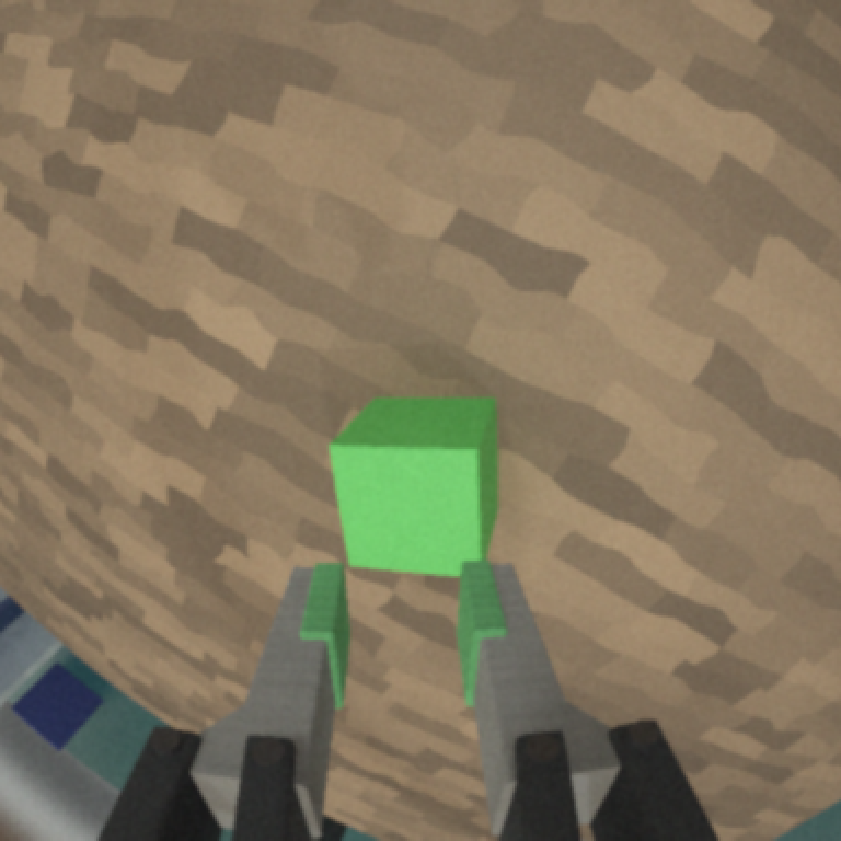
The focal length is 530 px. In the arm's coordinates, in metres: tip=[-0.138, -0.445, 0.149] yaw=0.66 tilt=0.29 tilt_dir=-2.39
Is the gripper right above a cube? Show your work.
Cube: pixel (419, 482)
Spot straight below the gripper: (494, 380)
Offset right in the picture ≈ -0.022 m
Offset up in the picture ≈ -0.025 m
Picture right, in the arm's axes = (cos(yaw), sin(yaw)) = (cos(0.66), sin(0.66)) = (0.790, 0.613)
Picture up, in the arm's axes = (-sin(yaw), cos(yaw)) = (-0.613, 0.790)
Move = offset right × picture right + offset up × picture up = -0.022 × (0.790, 0.613) + (-0.025) × (-0.613, 0.790) = (-0.002, -0.033) m
New position = tip + move = (-0.138, -0.445) + (-0.002, -0.033) = (-0.140, -0.478) m
Length of the move = √((-0.002)² + (-0.033)²) = 0.033 m
Lined up (within 0.02 m)? 0.033 ≥ 0.02, so no
